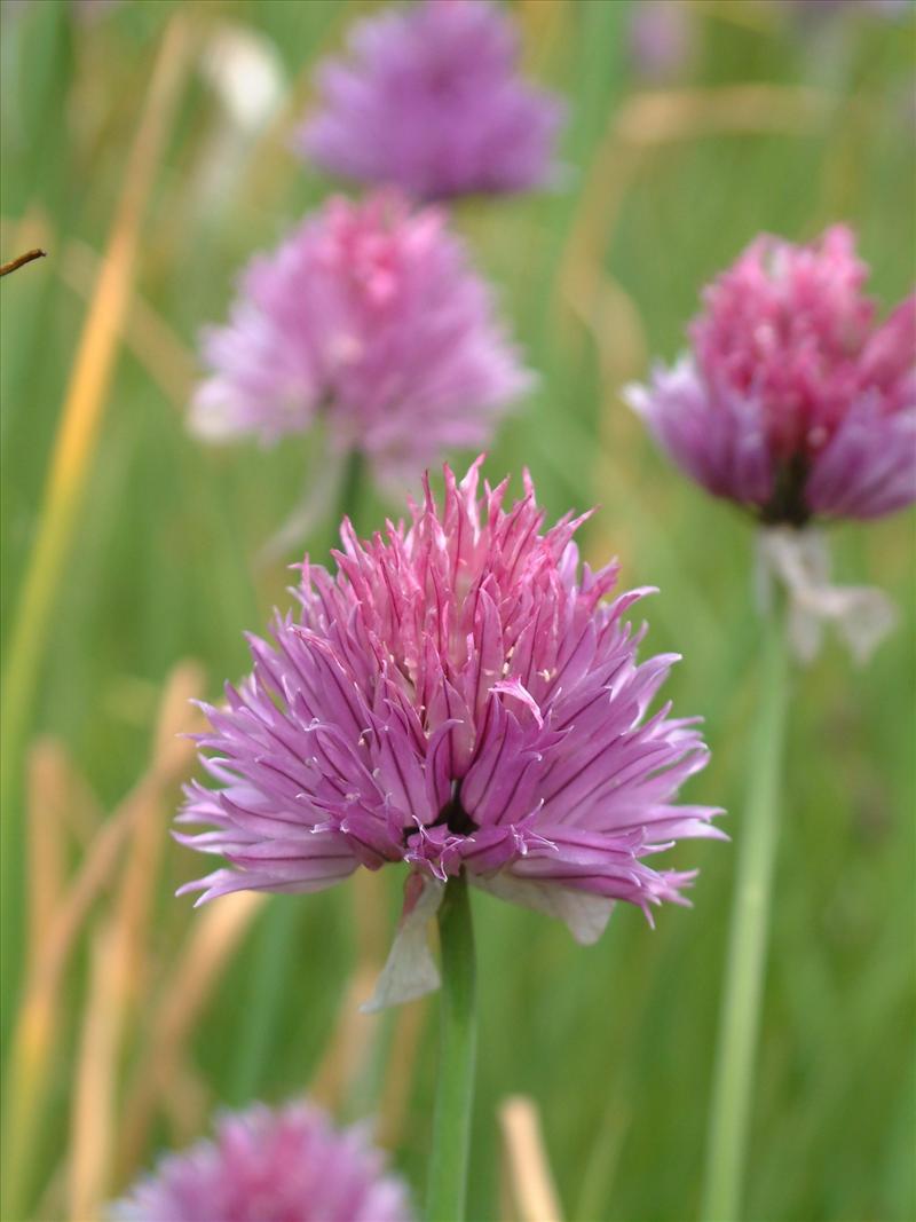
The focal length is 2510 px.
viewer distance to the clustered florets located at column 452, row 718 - 16 cm
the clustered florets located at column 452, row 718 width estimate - 3 cm
